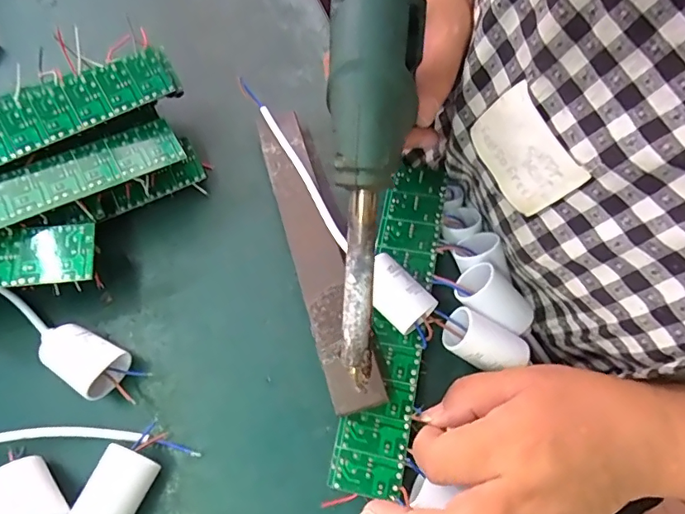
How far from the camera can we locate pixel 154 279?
32.1cm

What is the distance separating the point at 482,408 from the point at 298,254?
0.449 ft

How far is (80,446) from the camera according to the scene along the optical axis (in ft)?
0.92

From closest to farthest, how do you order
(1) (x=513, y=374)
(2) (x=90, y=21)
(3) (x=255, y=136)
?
1. (1) (x=513, y=374)
2. (3) (x=255, y=136)
3. (2) (x=90, y=21)

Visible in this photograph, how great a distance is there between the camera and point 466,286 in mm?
294

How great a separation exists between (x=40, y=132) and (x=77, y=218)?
0.184 feet

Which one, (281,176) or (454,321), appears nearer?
(454,321)

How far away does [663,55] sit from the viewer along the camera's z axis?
19.3cm

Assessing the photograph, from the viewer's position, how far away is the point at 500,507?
8.09 inches

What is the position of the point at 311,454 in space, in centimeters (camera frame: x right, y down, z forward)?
(-1.8, 11.5, 27.9)

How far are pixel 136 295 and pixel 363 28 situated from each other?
221mm

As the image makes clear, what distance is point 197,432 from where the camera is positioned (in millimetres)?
284

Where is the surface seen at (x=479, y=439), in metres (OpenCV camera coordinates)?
(0.063, 0.084, 0.223)

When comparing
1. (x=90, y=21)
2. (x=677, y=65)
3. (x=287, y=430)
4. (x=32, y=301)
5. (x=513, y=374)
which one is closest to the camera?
(x=677, y=65)

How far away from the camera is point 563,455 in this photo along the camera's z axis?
0.701ft

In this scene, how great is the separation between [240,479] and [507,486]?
14.8 cm

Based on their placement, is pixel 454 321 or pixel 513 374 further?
pixel 454 321

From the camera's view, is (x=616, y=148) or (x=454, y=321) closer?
(x=616, y=148)

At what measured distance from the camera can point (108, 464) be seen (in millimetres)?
260

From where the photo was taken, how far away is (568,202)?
23.2cm

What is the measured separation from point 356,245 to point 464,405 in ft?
0.34

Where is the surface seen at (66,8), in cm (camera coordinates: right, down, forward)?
(-23.1, -20.8, 40.2)

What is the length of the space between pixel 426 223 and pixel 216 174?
153mm
